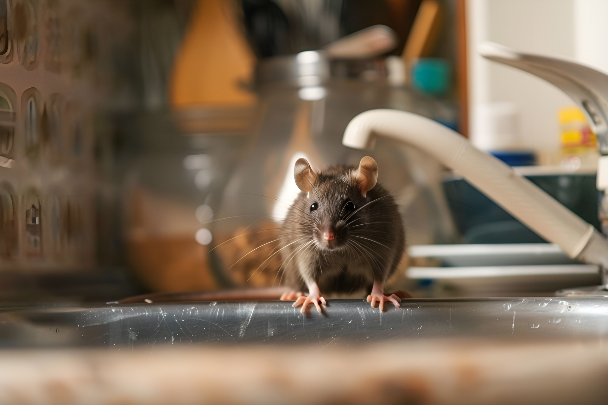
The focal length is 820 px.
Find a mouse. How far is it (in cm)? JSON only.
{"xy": [340, 235], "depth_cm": 59.0}
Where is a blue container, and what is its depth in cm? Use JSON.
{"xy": [431, 76], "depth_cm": 99.4}
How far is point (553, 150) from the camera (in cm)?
93.3
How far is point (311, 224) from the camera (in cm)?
60.1
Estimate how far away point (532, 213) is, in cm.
65.6
